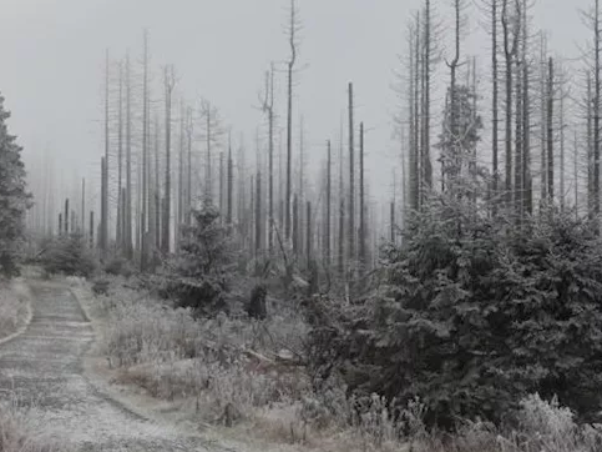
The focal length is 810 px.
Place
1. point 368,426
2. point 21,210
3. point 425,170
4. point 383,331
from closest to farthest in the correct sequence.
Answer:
point 368,426 < point 383,331 < point 425,170 < point 21,210

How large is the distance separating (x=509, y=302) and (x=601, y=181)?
31310 mm

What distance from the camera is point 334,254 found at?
53.0 meters

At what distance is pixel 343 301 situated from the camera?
12.8 metres

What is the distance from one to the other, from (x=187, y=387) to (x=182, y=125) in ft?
173

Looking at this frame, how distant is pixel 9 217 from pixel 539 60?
28.4 meters

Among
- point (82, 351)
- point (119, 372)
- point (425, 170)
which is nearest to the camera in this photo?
point (119, 372)

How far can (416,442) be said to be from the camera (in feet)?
27.6

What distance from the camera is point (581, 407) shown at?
9911 mm

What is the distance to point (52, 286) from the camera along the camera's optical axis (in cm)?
3582

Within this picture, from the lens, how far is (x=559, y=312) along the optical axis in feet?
32.9

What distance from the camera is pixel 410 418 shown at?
899 centimetres

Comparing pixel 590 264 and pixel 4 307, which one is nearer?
pixel 590 264

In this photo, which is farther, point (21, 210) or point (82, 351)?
point (21, 210)

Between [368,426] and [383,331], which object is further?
[383,331]

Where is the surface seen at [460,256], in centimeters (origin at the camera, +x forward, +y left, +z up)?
(989, -186, -37)

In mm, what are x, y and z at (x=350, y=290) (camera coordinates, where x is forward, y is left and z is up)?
(15085, -871, -1189)

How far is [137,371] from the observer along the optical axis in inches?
480

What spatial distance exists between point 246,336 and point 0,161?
25608 millimetres

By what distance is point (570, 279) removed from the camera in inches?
393

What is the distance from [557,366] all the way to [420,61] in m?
31.6

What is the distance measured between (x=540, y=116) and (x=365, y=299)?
126ft

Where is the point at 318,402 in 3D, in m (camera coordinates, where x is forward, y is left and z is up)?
(9.56, -0.18, -2.08)
